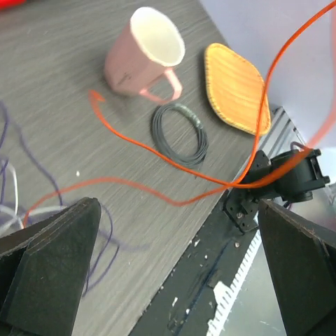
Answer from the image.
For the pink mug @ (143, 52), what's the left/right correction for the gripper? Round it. Roughly 4 centimetres left.
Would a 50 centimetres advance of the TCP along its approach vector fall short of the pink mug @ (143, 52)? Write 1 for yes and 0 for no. 0
